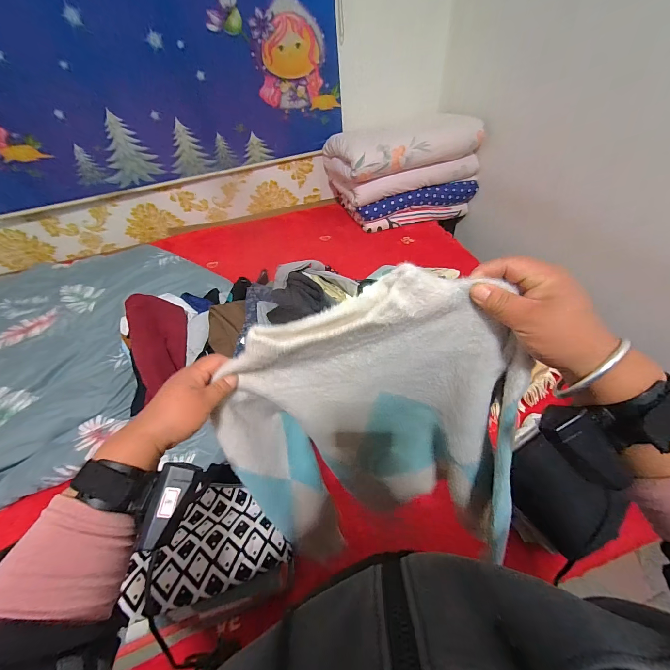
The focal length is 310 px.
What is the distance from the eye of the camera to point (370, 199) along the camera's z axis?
1533 millimetres

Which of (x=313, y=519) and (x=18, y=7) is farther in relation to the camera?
(x=18, y=7)

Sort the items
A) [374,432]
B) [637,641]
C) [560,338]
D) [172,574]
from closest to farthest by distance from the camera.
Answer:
[637,641]
[560,338]
[374,432]
[172,574]

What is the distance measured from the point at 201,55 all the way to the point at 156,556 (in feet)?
6.075

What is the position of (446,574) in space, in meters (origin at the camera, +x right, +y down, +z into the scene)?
(0.081, 0.173, 0.222)

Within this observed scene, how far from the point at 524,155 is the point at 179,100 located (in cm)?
160.8

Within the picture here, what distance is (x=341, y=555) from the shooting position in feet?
2.019

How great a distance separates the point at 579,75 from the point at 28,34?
81.75 inches

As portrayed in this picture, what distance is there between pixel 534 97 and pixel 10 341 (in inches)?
92.18

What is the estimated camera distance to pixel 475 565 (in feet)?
0.750

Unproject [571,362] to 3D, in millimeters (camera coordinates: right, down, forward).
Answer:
(183, 22, 237)

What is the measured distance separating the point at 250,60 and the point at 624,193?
162.2 cm

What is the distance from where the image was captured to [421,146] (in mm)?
1429

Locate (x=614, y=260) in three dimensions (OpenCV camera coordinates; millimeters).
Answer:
(1019, -273, 1122)

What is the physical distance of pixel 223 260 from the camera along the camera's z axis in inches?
63.51

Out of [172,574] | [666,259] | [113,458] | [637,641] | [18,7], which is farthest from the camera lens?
[18,7]

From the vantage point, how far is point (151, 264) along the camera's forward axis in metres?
1.444

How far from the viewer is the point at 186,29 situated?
4.283 ft

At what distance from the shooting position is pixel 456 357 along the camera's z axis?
1.059 ft

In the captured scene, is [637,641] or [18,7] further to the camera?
[18,7]

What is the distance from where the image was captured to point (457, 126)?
1414mm

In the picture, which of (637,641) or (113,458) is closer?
(637,641)

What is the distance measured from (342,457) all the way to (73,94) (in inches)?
72.47
